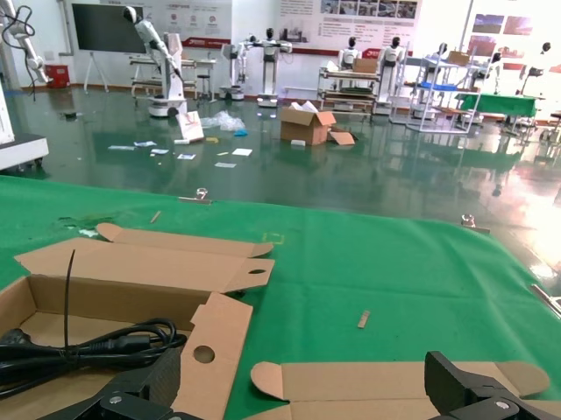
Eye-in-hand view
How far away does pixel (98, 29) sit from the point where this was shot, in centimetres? 511.0 cm
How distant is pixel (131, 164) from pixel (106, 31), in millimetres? 3341 mm
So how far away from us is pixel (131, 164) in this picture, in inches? 120.6 in
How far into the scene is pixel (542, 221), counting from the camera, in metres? 2.469 m
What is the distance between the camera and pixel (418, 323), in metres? 0.446 m
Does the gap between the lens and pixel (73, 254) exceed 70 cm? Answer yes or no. no
